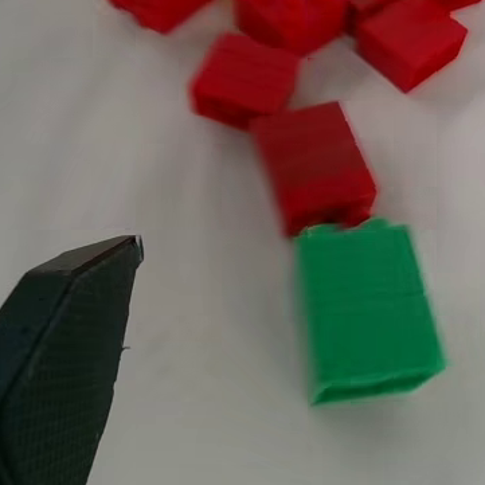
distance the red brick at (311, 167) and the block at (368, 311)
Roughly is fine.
around 2 in
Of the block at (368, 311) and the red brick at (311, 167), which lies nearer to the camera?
the block
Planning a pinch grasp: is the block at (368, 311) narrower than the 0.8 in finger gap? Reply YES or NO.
NO
